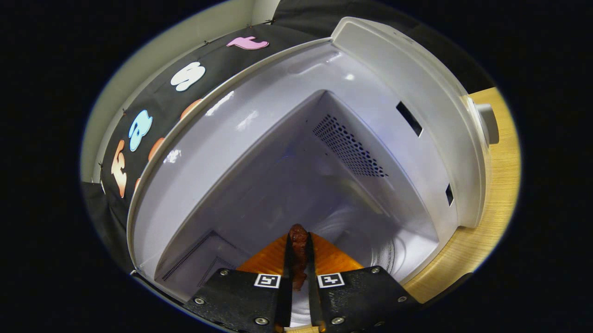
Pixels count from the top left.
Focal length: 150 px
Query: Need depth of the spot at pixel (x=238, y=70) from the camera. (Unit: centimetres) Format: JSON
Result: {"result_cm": 41.9}
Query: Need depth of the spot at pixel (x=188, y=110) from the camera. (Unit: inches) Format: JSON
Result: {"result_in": 15.0}
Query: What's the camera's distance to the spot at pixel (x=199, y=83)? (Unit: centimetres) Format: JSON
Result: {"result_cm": 39.4}
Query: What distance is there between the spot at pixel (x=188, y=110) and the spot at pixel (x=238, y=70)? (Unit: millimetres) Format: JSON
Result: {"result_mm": 258}
